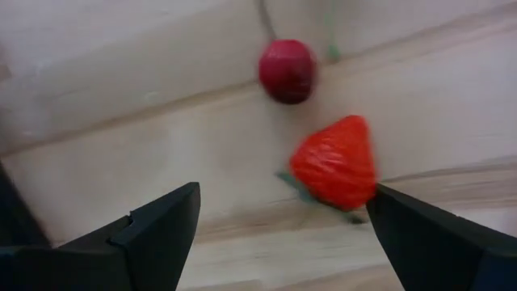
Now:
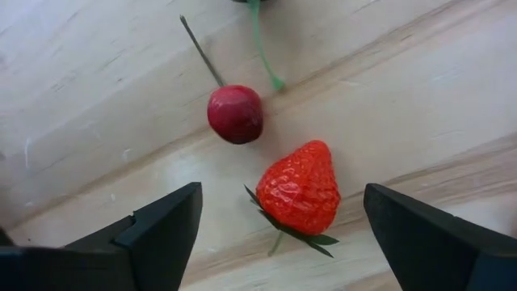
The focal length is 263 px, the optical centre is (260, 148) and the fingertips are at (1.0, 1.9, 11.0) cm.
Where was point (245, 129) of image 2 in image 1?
[298, 88]
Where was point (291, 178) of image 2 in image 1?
[334, 148]
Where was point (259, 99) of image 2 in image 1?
[315, 60]
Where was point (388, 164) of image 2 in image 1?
[418, 157]
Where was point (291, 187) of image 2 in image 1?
[334, 156]
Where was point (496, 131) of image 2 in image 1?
out of view
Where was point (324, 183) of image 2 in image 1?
[364, 157]
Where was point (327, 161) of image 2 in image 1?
[368, 137]
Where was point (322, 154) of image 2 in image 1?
[364, 130]
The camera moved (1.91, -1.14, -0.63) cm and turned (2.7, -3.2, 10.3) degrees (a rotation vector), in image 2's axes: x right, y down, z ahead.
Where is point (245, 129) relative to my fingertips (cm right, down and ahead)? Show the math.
Match in image 1: (298, 88)
Lens distortion: small
Without the rotation = (298, 88) rotated by (-2.7, 3.2, -10.3) degrees = (302, 93)
Shift in x = 302 - 245 = 57 px
Pixels from centre = 302 - 260 = 42 px
Depth = (focal length × move right - pixels from centre × move ahead) / shift = (263 × 1.91 - 42 × (-0.63)) / 57 = (502.33 - (-26.46)) / 57 = 528.79 / 57 = 9.3 cm
Right of the camera = (x - centre x) × depth / focal length = (245 - 260) × 9.3 / 263 = -0.5 cm
Down from the camera = (y - centre y) × depth / focal length = (129 - 148) × 9.3 / 263 = -0.7 cm
From the fingertips = (right, down, depth) - fingertips = (-0.5, -0.7, 9.3) - (1.0, 1.9, 11.0) = (-1.5, -2.6, -1.7) cm
Between the fingers? no
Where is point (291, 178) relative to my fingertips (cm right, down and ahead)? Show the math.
Match in image 1: (334, 148)
Lens distortion: small
Without the rotation = (334, 148) rotated by (-2.7, 3.2, -10.3) degrees = (350, 146)
Shift in x = 350 - 291 = 59 px
Pixels from centre = 350 - 260 = 90 px
Depth = (focal length × move right - pixels from centre × move ahead) / shift = (263 × 1.91 - 90 × (-0.63)) / 59 = (502.33 - (-56.7)) / 59 = 559.03 / 59 = 9.5 cm
Right of the camera = (x - centre x) × depth / focal length = (291 - 260) × 9.5 / 263 = 1.1 cm
Down from the camera = (y - centre y) × depth / focal length = (178 - 148) × 9.5 / 263 = 1.1 cm
From the fingertips = (right, down, depth) - fingertips = (1.1, 1.1, 9.5) - (1.0, 1.9, 11.0) = (0.1, -0.8, -1.5) cm
Between the fingers? maybe
